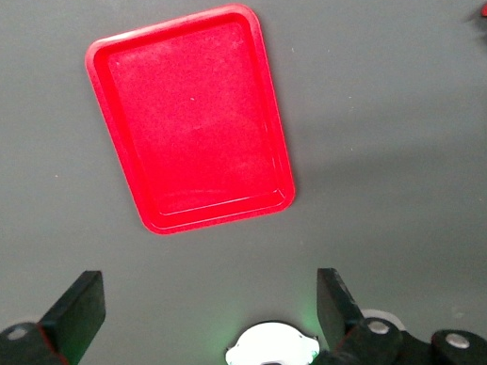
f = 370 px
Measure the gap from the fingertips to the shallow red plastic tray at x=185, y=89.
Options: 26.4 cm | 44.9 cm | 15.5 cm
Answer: 44.9 cm
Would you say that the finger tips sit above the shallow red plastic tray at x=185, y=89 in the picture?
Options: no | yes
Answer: no
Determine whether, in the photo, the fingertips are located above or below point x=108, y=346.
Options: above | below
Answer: above
